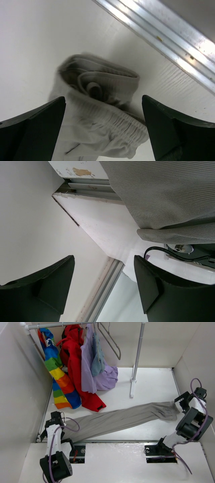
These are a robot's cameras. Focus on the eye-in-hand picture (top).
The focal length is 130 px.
Q1. What lateral offset do the fingertips have to make up to be aligned with the bunched waistband @ (100, 83), in inches?
A1. 0.2 in to the left.

Q2. Forward distance along the tool axis, fingertips to the bunched waistband @ (100, 83), in inches?
A2. Approximately 1.5 in.

